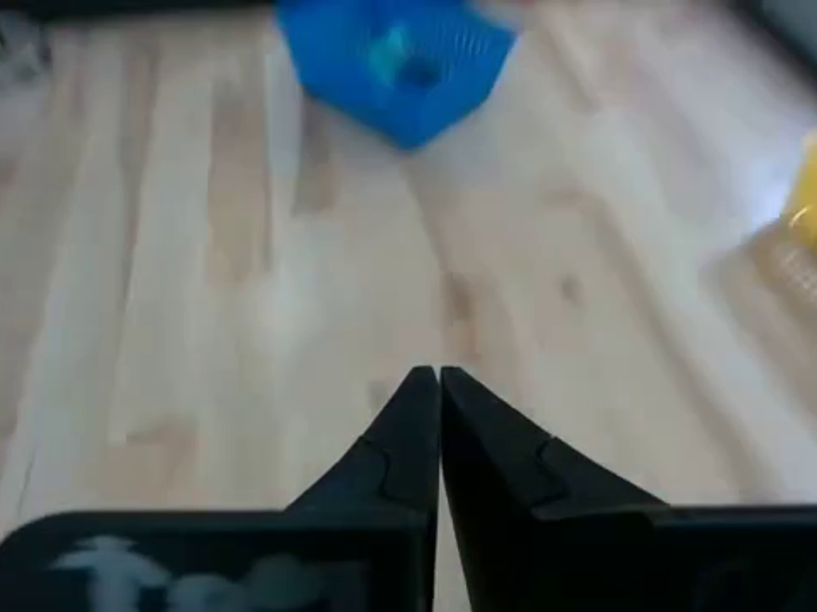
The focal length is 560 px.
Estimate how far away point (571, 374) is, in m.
0.296
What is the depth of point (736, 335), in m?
0.312
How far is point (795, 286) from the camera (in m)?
0.334
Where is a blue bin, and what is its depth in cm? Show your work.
Position in the image: (395, 58)
Edges: (298, 73), (497, 73)
Apparent size = 497 − 298 = 199 px
Actual size ≈ 15.3 cm
Depth = focal length × actual size ÷ apparent size = 560 × 15.3 ÷ 199 = 43.1 cm
